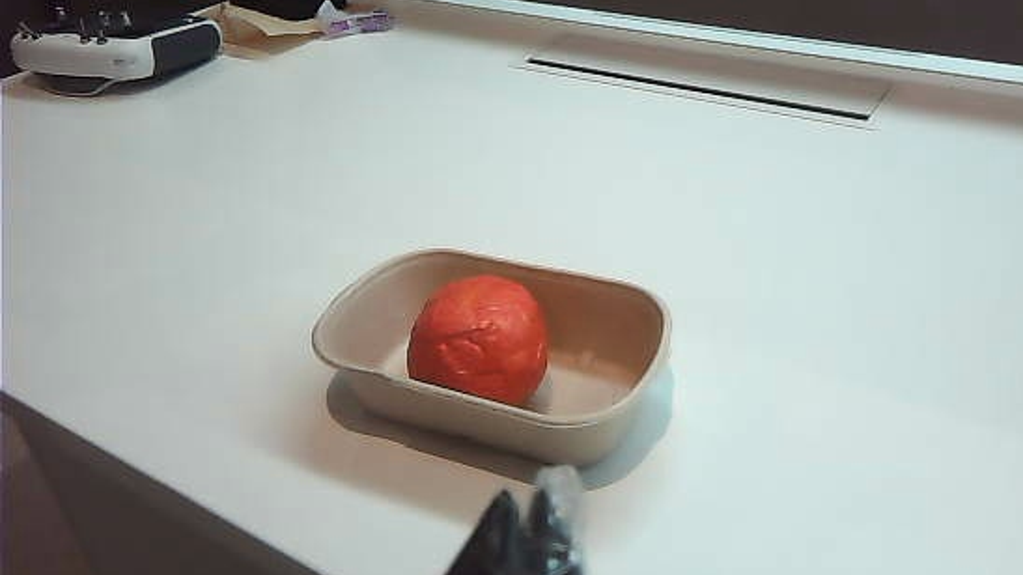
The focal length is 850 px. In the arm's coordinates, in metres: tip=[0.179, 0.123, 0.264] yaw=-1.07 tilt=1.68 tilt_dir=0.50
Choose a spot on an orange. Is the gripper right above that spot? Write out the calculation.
Orange: at (480, 336)
Going straight down, the gripper lands: below the picture
Gap right in the picture ~ -0.068 m
Gap up in the picture ~ 0.271 m
Picture right, in the arm's axes = (cos(yaw), sin(yaw)) = (cos(-1.07), sin(-1.07)) = (0.480, -0.877)
Picture up, in the arm's axes = (-sin(yaw), cos(yaw)) = (0.877, 0.480)
Move = gap right * picture right + gap up * picture up = -0.068 * (0.480, -0.877) + 0.271 * (0.877, 0.480) = (0.205, 0.190) m
New position = tip + move = (0.179, 0.123) + (0.205, 0.190) = (0.384, 0.313) m
Distance to move = sqrt(0.205**2 + 0.190**2) = 0.280 m
Lined up (within 0.02 m)? 0.280 >= 0.02, so no
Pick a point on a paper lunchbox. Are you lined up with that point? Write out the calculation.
Paper lunchbox: at (616, 420)
Going straight down, the gripper lands: below the picture
Gap right in the picture ~ -0.002 m
Gap up in the picture ~ 0.240 m
Picture right, in the arm's axes = (cos(yaw), sin(yaw)) = (cos(-1.07), sin(-1.07)) = (0.480, -0.877)
Picture up, in the arm's axes = (-sin(yaw), cos(yaw)) = (0.877, 0.480)
Move = gap right * picture right + gap up * picture up = -0.002 * (0.480, -0.877) + 0.240 * (0.877, 0.480) = (0.210, 0.117) m
New position = tip + move = (0.179, 0.123) + (0.210, 0.117) = (0.389, 0.240) m
Distance to move = sqrt(0.210**2 + 0.117**2) = 0.240 m
Lined up (within 0.02 m)? 0.240 >= 0.02, so no
